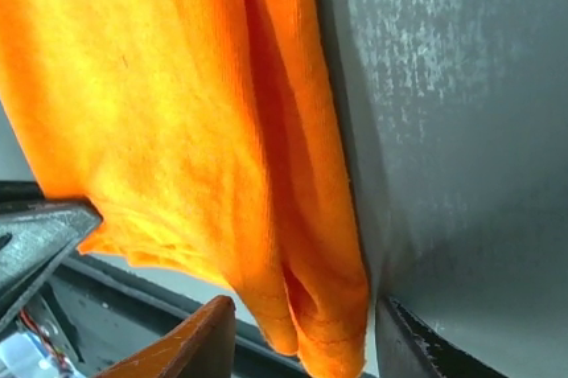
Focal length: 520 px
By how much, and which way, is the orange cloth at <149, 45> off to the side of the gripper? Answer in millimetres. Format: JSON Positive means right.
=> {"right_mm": -38}
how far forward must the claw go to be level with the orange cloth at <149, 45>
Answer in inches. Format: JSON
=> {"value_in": 1.5}
